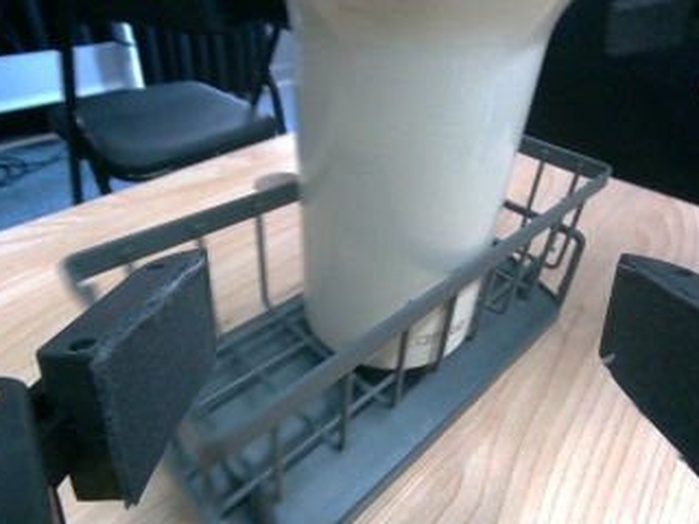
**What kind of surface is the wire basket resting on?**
A light wooden table

**So how far away from us is the cup @ (x=416, y=164) in this picture (cm)? Leave out the unit.**
15

**For this image, determine the depth of the point at (x=324, y=151). I need it in cm. Leave out the unit.**
16

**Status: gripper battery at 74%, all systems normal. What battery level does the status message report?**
The gripper battery is at 74%.

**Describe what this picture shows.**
A pale cup-like container stands in a dark grey wire basket on a wooden table, with black gripper fingers on either side and a black chair in the background.

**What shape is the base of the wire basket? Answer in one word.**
Rectangular

**So how far away from us is the point at (x=239, y=354) in this picture (cm)? Leave out the unit.**
21

